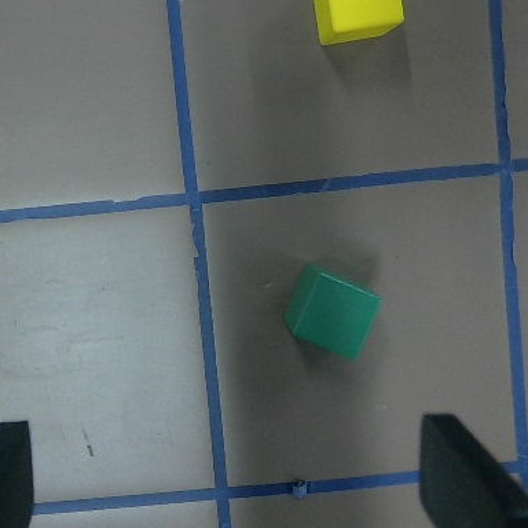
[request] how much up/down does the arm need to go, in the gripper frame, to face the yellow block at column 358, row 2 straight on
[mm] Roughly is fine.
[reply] 164 mm up
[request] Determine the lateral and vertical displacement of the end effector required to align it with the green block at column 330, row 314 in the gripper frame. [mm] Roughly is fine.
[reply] 99 mm right; 56 mm down
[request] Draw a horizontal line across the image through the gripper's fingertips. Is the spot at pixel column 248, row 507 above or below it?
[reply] Below
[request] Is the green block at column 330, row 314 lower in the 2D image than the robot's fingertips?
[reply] No
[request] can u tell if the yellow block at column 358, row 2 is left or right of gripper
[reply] Right
